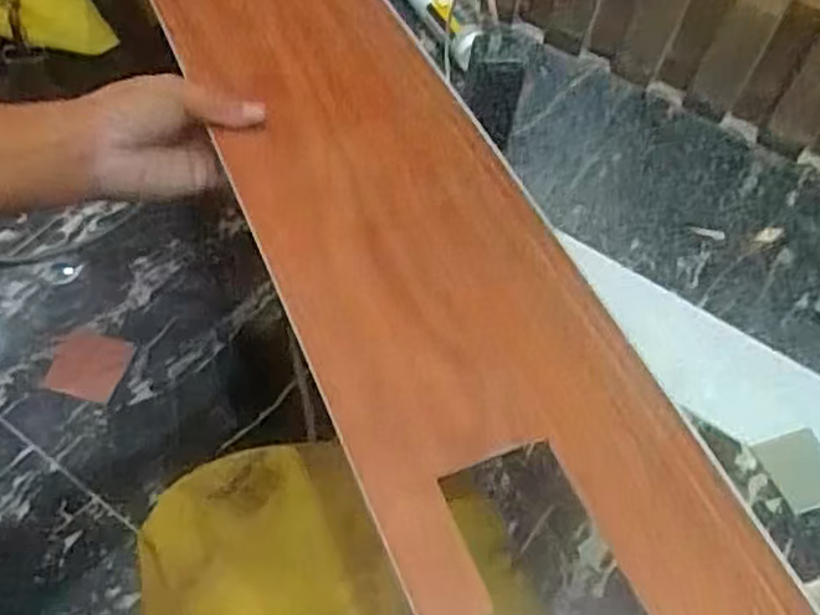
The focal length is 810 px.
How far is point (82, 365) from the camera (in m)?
0.76
